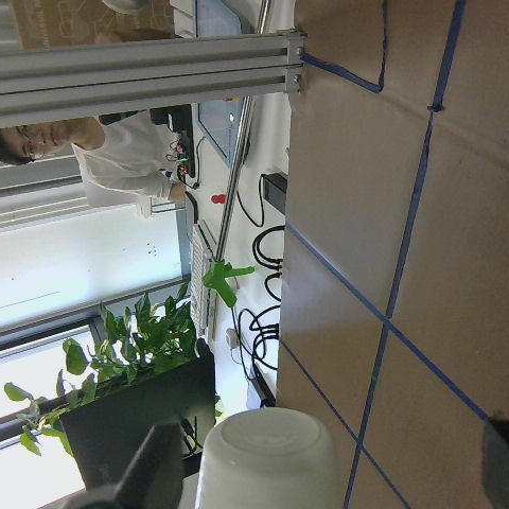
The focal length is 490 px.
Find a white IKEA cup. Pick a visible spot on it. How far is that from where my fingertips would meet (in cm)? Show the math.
Where the fingertips would meet: pixel (329, 436), depth ≈ 16.0 cm
White IKEA cup: pixel (267, 458), depth ≈ 18.8 cm
Ahead = object depth - fingertip depth = 18.8 - 16.0 = 2.8 cm
Right of the fingertips ≈ -2.2 cm
Down from the fingertips ≈ 1.9 cm
Distance = √(ahead² + right² + down²) = √(2.8² + (-2.2)² + 1.9²) = 4.0 cm
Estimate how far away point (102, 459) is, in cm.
105.3
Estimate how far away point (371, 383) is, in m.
0.642
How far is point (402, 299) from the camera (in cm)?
53.6
